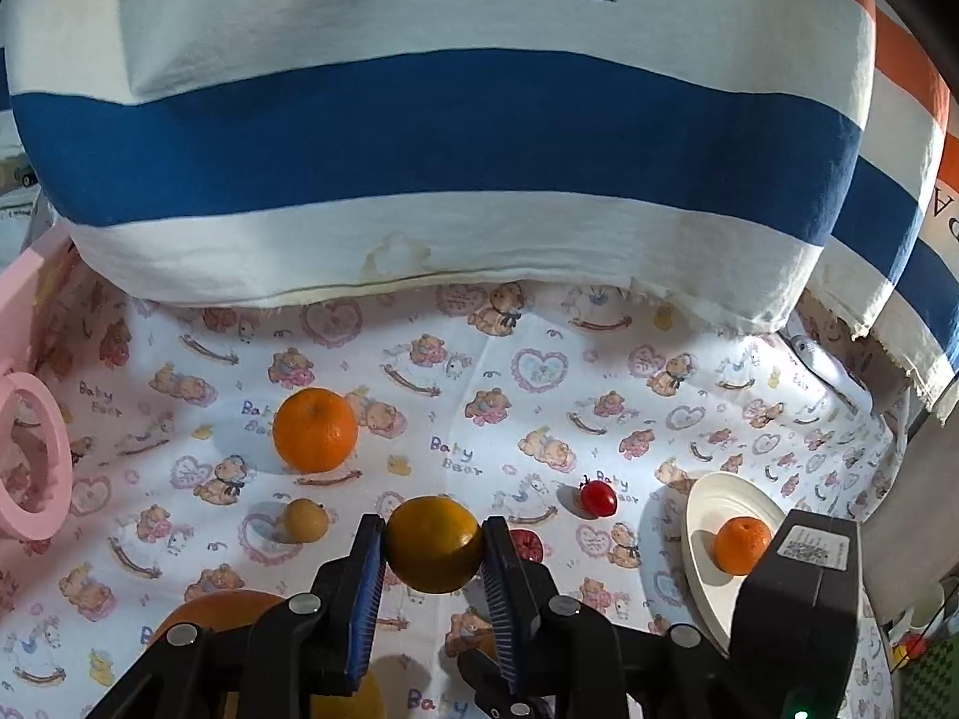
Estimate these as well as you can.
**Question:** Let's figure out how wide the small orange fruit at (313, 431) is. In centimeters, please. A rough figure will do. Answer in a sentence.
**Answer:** From the image, the width of the small orange fruit at (313, 431) is estimated at 5 cm.

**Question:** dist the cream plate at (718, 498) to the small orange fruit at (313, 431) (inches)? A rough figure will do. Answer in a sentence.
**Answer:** Measured in 3D, the distance from the cream plate at (718, 498) to the small orange fruit at (313, 431) is 13 in.

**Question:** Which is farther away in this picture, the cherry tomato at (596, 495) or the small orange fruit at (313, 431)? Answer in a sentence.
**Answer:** In this photo, of the cherry tomato at (596, 495) and the small orange fruit at (313, 431), the more distant one is the cherry tomato.

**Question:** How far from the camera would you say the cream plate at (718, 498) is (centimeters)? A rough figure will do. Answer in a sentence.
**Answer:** Looking through the camera, the cream plate at (718, 498) is about 29 cm away.

